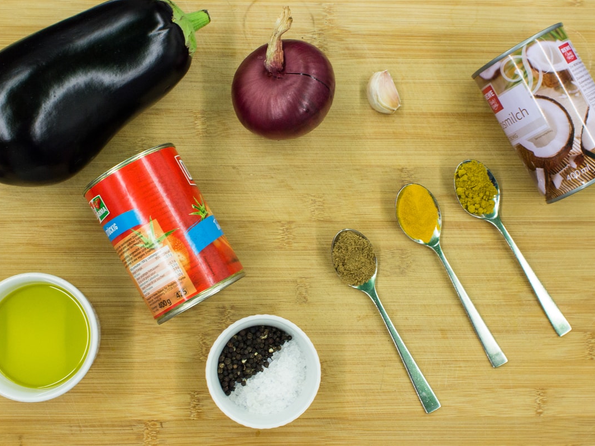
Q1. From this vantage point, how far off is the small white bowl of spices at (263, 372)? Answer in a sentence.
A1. That's 16.0 inches.

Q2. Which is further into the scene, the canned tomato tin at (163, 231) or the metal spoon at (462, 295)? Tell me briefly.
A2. The metal spoon, I'd say.

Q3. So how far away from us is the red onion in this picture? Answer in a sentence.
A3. It's about 15.7 inches away.

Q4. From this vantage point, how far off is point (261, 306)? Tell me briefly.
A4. 17.2 inches.

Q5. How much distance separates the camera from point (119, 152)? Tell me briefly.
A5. Roughly 17.3 inches.

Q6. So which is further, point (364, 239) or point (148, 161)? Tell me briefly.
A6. Farther: point (364, 239)

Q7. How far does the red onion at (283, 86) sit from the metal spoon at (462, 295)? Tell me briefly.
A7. Close to 8.2 inches.

